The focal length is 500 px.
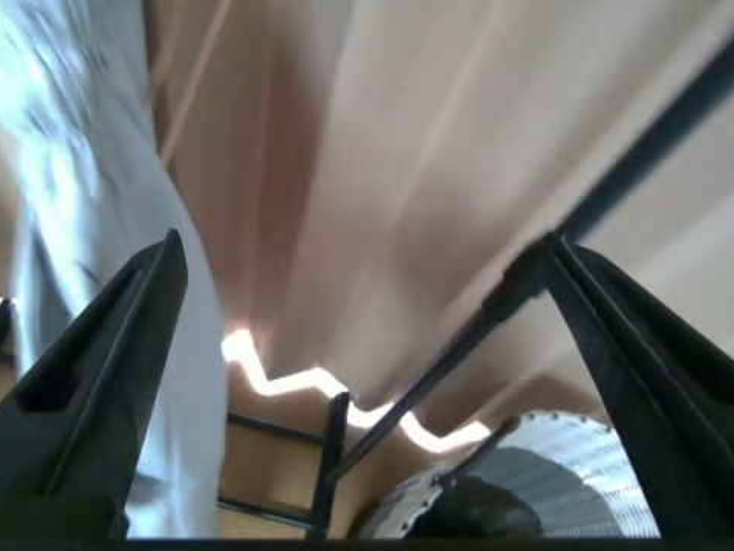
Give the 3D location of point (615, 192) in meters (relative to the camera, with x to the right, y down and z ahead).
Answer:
(0.144, -0.048, 0.297)

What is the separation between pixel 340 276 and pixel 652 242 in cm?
42.2

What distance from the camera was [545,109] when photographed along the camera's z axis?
48.0cm

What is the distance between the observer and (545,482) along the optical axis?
0.888 metres

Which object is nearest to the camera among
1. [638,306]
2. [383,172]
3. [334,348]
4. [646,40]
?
[638,306]

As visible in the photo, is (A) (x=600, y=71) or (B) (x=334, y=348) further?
(B) (x=334, y=348)

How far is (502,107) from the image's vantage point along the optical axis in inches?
19.52

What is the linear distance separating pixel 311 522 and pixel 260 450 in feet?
0.555

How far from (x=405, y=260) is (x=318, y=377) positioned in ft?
1.601

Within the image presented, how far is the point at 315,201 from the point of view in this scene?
0.654m

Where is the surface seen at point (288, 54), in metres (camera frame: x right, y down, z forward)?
(-0.080, -0.226, 0.501)

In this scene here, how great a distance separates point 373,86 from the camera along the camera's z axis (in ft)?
1.661

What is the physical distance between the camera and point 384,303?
0.814m

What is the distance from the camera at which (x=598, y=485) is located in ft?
2.693

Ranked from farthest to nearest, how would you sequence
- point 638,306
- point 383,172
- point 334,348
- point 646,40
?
1. point 334,348
2. point 383,172
3. point 646,40
4. point 638,306

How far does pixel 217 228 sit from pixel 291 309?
218mm

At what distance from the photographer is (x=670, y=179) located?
21.08 inches

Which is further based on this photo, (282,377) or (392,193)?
(282,377)

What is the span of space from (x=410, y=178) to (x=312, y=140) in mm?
124

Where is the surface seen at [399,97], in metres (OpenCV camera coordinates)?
(0.034, -0.183, 0.512)

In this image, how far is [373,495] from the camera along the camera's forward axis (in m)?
1.016

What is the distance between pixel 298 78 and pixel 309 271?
1.090 ft

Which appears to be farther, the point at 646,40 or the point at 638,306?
the point at 646,40
